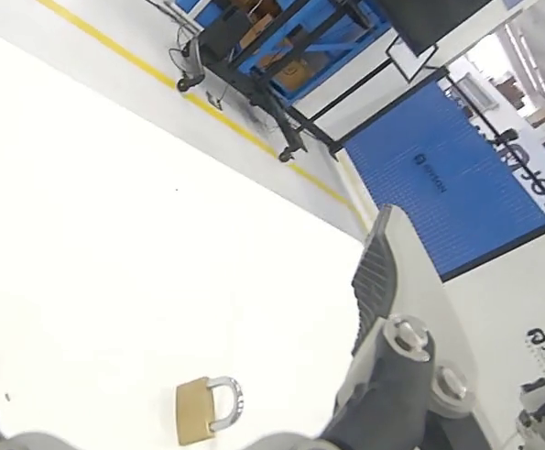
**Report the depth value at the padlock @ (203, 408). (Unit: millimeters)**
345 millimeters

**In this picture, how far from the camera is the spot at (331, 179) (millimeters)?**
3713 millimeters

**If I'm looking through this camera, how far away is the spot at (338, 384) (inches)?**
23.6 inches

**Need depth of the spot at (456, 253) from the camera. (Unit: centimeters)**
338.9 centimeters

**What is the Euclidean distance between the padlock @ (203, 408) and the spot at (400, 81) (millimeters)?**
3755 millimeters

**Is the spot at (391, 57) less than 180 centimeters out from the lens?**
no

